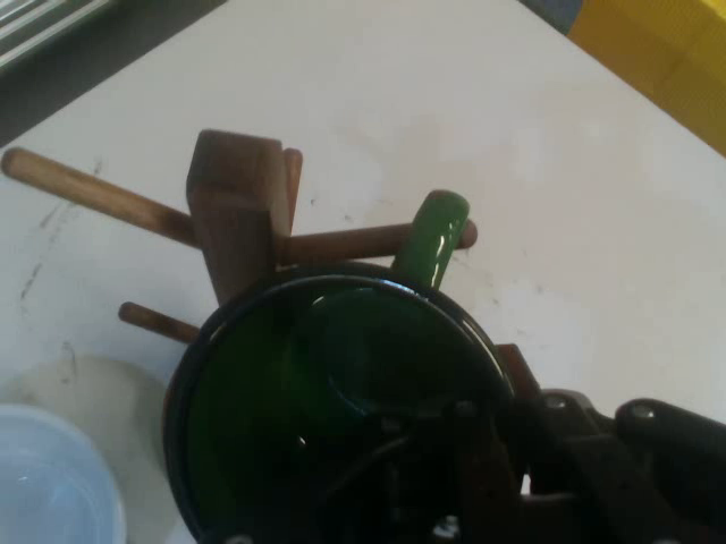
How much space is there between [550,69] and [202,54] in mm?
285

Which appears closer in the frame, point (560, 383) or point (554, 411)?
point (554, 411)

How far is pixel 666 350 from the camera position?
1.606ft

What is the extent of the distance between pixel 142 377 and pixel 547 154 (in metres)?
0.344

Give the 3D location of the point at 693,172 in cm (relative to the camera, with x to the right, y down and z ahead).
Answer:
(26.2, -7.8, 55.0)

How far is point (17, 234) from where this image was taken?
0.476 metres

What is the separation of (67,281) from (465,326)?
0.371m

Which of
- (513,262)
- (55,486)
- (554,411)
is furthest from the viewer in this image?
(513,262)

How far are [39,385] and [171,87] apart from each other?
24.3cm

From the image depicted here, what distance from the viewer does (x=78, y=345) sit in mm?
450

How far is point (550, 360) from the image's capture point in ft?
1.571

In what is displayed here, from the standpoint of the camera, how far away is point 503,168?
535mm

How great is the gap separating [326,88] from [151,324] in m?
0.268

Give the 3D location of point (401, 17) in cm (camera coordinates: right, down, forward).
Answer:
(3.1, -21.4, 58.2)

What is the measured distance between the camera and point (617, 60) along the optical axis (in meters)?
0.873

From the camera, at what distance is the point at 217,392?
190 millimetres

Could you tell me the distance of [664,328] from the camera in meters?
0.496

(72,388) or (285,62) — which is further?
(285,62)

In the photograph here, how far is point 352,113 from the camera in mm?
541

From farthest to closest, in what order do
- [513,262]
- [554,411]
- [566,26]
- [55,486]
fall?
1. [566,26]
2. [513,262]
3. [55,486]
4. [554,411]

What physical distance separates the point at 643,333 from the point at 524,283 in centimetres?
9.0

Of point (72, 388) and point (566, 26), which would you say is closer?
point (72, 388)

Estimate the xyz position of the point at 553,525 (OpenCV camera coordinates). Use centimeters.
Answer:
(2.8, 3.7, 10.1)
